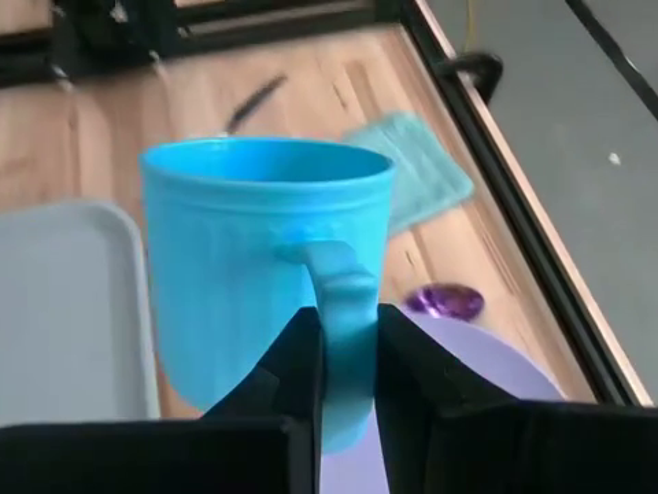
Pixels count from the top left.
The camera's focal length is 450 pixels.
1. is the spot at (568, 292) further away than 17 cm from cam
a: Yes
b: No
a
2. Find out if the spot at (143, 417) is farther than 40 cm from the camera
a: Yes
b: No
b
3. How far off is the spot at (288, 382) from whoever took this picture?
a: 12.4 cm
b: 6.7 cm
b
